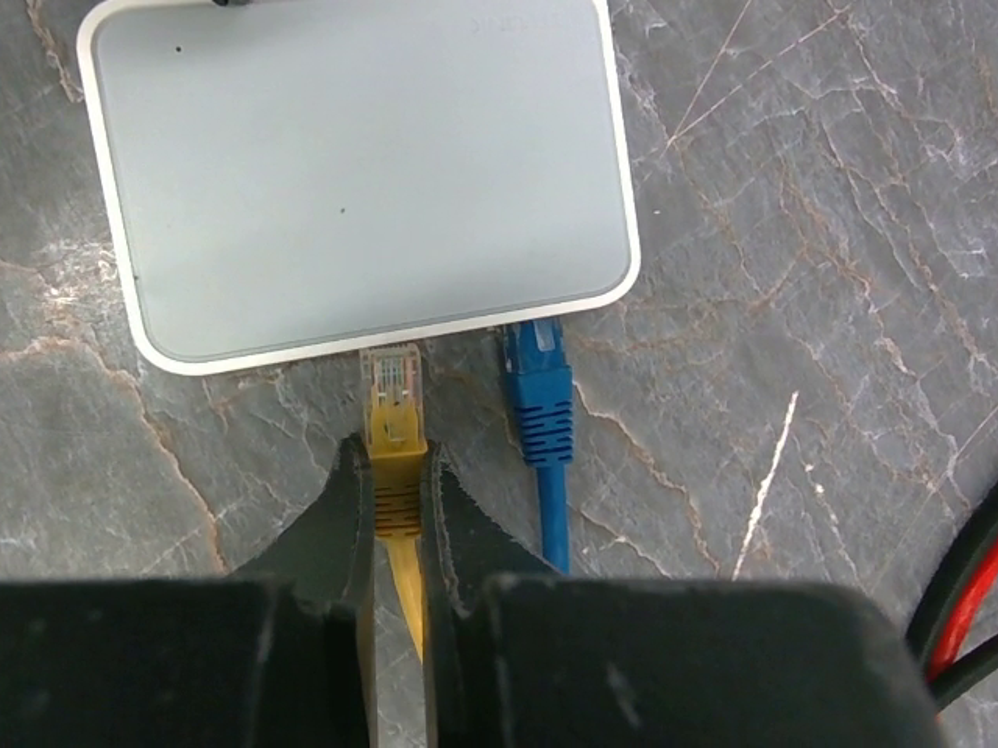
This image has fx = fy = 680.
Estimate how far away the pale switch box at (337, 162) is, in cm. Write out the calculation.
Physical size ~ 10.2 cm
Opposite edges: (105, 194), (621, 124)
Size in the image = sqrt((621 - 105)**2 + (194 - 124)**2) = 521 px
Depth = focal length * physical size / size in the image = 680 * 10.2 / 521 = 13.3 cm
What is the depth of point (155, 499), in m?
0.146
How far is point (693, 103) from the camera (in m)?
0.168
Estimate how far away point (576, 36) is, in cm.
13.5
